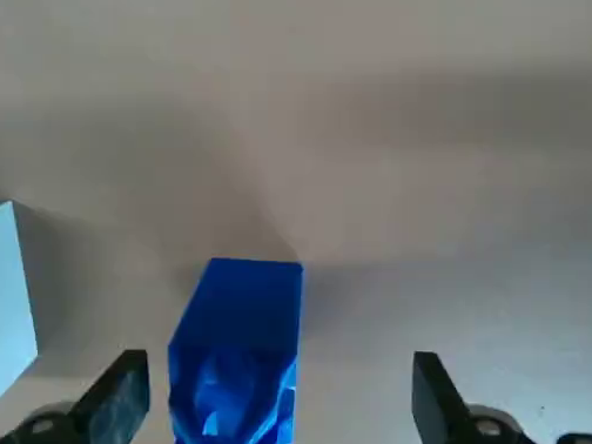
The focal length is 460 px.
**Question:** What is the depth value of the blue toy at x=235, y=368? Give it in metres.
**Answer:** Estimated at 0.154 m.

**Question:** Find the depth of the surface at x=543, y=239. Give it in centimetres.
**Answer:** The surface at x=543, y=239 sits about 20.7 cm away.

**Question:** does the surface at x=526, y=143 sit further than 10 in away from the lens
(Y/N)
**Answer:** N.

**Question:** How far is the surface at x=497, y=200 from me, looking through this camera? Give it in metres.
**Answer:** Its depth is about 0.202 m.

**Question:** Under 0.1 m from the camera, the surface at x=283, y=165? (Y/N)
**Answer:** N.

